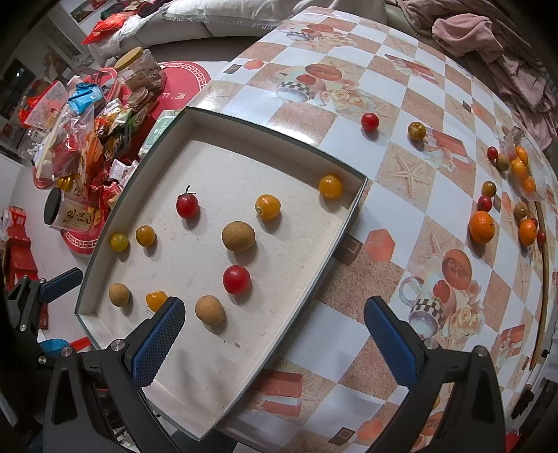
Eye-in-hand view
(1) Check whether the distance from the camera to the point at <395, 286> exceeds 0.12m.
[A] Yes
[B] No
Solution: A
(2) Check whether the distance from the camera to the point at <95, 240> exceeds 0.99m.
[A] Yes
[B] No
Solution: B
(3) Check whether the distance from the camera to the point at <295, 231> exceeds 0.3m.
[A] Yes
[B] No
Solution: B
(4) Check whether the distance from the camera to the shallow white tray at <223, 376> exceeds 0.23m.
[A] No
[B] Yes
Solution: A
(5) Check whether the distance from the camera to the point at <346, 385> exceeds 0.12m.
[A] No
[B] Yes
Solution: B
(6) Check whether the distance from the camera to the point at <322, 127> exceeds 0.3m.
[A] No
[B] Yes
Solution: A
